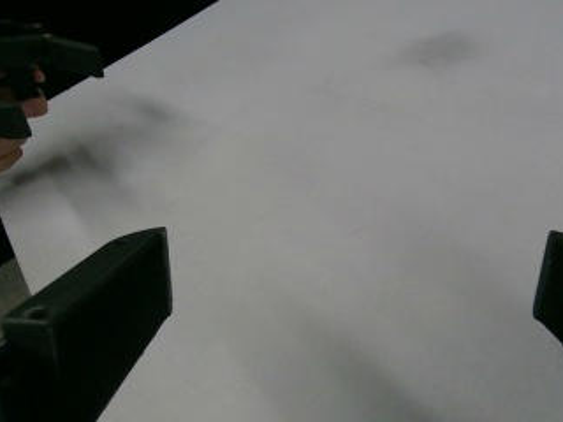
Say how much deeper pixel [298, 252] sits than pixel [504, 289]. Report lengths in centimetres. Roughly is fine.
6 centimetres.
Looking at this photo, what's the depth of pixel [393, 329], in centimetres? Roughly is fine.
17 centimetres.
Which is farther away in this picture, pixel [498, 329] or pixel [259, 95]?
Pixel [259, 95].
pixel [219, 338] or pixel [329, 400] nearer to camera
Pixel [329, 400].
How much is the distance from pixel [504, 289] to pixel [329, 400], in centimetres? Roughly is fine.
9 centimetres.
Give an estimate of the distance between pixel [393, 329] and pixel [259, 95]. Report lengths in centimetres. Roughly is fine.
25 centimetres.
